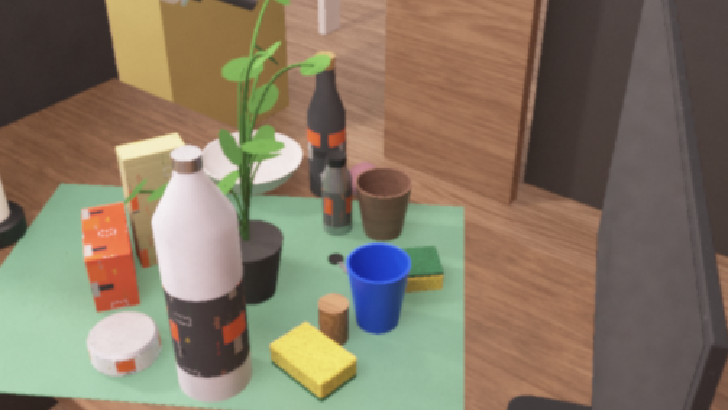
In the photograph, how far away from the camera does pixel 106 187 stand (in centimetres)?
135.3

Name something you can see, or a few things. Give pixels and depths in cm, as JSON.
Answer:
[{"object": "can", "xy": [123, 344], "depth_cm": 100.7}, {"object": "monitor", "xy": [634, 342], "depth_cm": 59.0}, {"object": "cup", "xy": [384, 210], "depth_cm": 119.4}, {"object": "bottle", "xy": [336, 194], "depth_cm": 120.5}]

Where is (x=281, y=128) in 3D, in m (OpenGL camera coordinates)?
(-0.288, 0.266, -2.910)

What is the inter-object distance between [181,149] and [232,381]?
0.955 feet

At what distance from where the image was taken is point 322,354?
999mm

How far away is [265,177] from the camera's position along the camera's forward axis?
4.504 ft

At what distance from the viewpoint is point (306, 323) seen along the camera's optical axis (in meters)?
1.043

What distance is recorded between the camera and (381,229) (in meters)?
1.220

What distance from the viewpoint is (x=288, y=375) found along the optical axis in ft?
3.308

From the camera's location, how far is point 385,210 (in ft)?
3.919

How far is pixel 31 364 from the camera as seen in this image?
1027mm

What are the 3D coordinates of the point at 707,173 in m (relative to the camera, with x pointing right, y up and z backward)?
(0.917, 0.085, -2.238)
